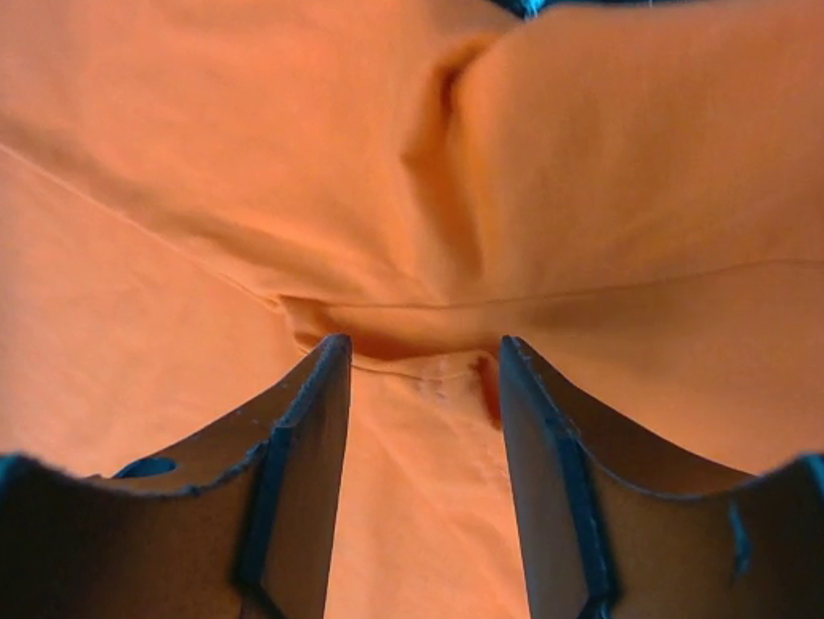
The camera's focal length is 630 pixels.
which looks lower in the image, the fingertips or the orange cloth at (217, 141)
the fingertips

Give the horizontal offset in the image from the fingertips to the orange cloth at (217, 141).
left by 7.1 cm

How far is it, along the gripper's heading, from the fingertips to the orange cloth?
9.1 cm

